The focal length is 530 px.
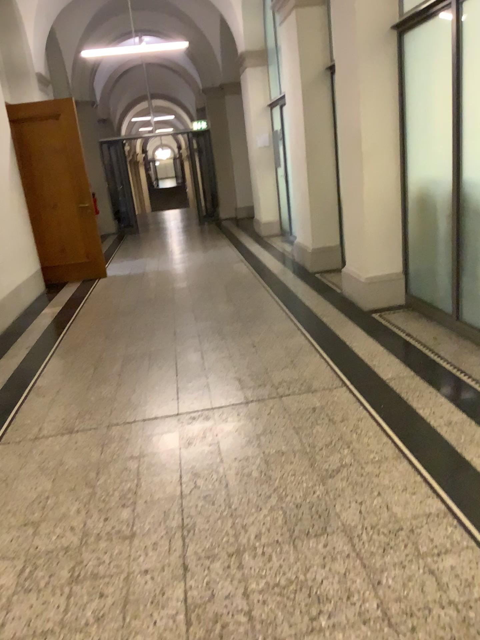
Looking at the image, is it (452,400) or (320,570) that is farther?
(452,400)

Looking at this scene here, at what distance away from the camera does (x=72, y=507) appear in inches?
91.1

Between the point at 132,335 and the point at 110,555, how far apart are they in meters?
2.79

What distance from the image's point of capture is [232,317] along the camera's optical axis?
4785 millimetres

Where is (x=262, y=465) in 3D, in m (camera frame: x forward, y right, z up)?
(2.48, 0.10, -0.68)

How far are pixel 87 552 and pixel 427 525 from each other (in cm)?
128

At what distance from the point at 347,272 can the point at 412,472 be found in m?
2.72

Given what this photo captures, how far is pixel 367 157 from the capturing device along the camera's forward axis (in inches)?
168

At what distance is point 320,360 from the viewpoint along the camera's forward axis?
3.64 metres

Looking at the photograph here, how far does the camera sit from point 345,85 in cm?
418

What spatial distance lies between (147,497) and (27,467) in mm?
769

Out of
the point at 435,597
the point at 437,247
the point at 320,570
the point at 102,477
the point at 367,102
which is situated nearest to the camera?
the point at 435,597

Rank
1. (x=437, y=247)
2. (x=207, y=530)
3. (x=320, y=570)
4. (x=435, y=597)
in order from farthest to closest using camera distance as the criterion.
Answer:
(x=437, y=247) > (x=207, y=530) > (x=320, y=570) > (x=435, y=597)

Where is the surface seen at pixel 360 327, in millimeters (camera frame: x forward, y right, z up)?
(4172, 935, -74)

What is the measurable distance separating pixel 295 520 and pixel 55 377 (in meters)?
2.41

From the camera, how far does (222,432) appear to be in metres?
2.82

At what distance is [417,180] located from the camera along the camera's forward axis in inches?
163

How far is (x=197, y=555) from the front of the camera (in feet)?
6.39

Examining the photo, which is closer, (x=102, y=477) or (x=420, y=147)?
(x=102, y=477)

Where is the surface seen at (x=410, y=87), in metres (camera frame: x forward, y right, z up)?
(4.14, 1.32, 1.80)

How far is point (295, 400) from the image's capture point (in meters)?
3.10

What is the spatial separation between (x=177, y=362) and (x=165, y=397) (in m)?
0.60
